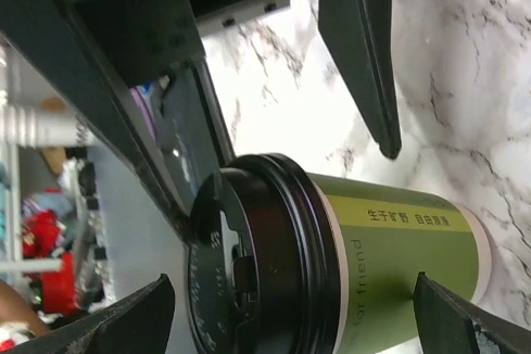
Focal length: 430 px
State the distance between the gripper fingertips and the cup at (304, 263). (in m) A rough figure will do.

0.03

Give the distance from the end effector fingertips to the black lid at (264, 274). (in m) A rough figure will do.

0.03

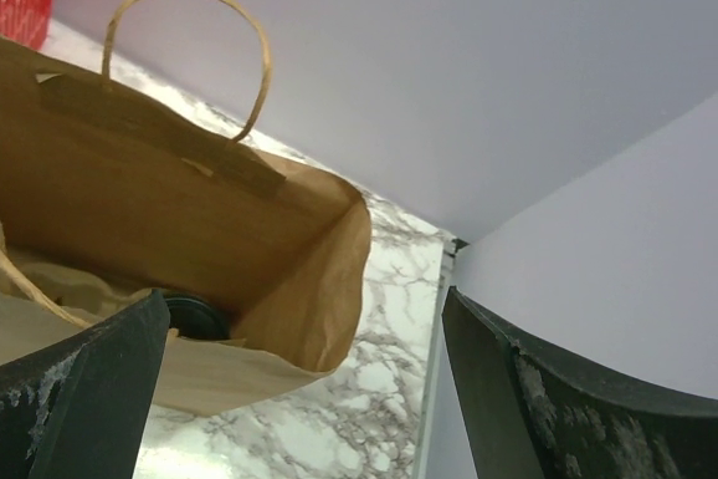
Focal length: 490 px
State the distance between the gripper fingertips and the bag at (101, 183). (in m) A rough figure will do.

0.27

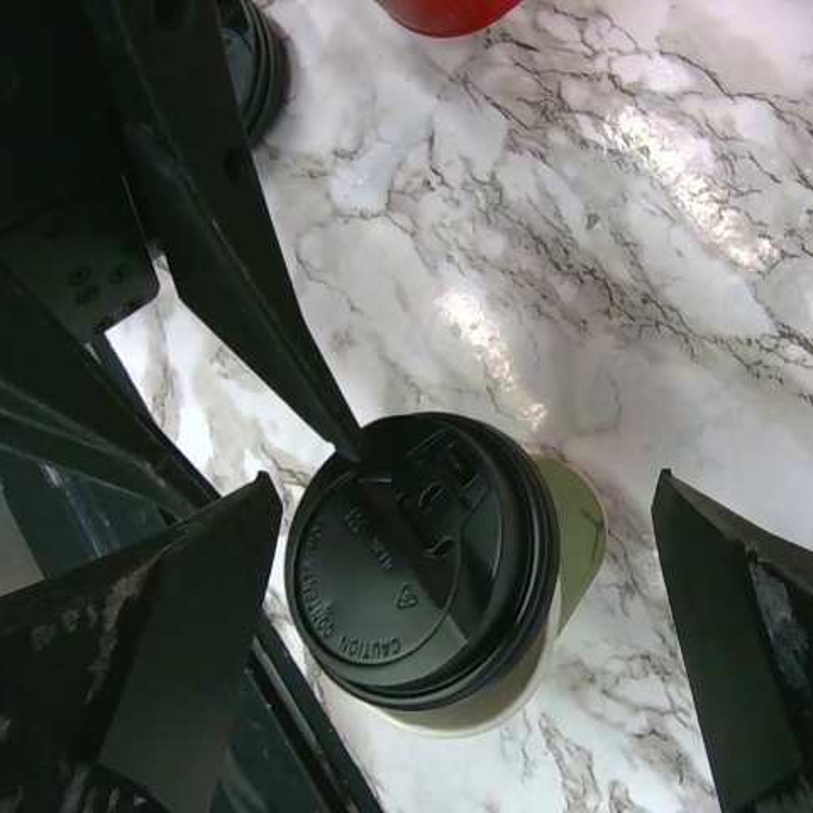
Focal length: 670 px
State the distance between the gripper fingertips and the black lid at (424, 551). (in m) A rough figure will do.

0.04

